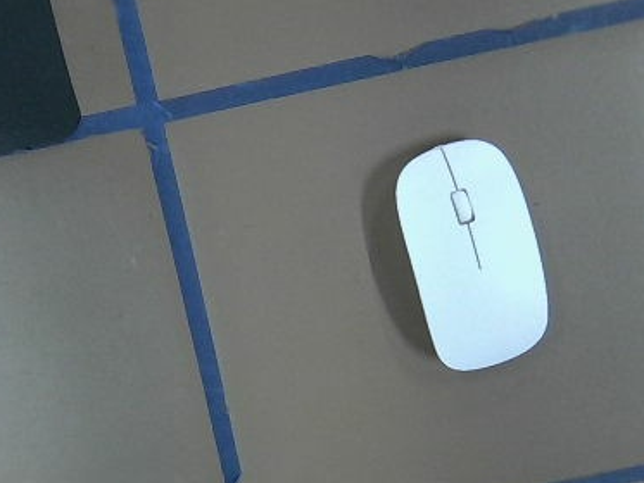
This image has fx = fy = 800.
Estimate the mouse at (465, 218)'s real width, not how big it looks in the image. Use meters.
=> 0.057 m
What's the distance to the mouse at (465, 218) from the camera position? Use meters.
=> 0.346 m
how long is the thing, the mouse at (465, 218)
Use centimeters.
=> 10.3 cm
